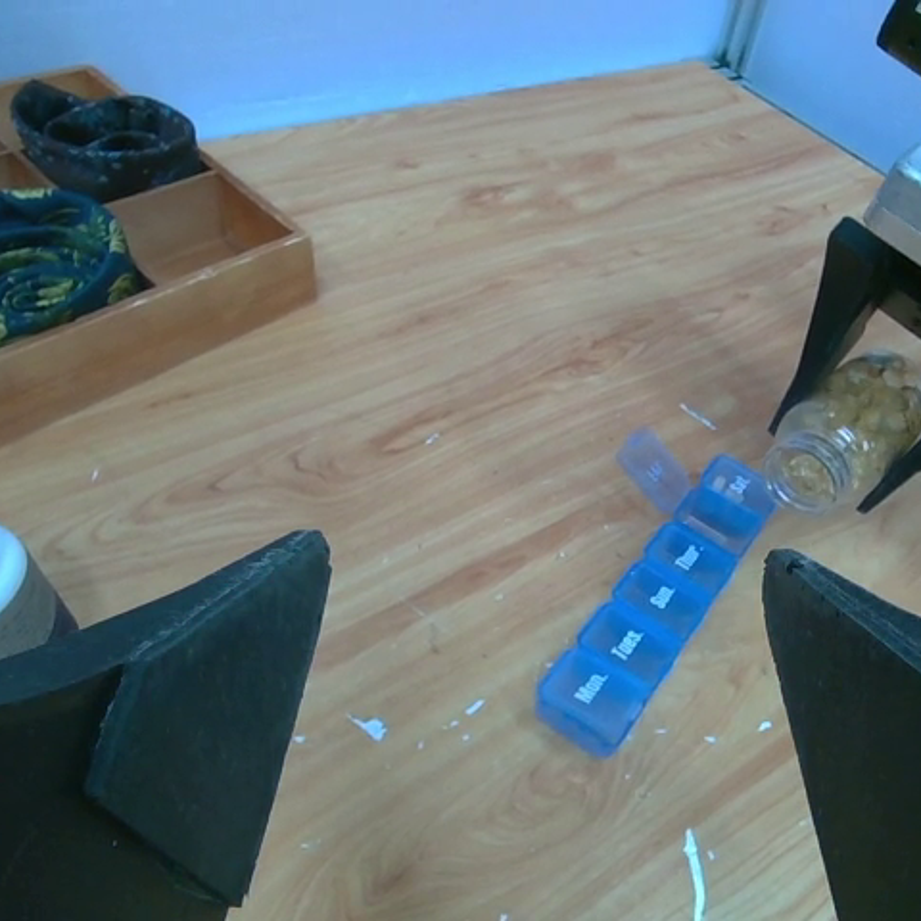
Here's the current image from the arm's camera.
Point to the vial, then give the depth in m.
x=849, y=426, 0.320 m
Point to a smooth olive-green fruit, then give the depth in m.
not in view
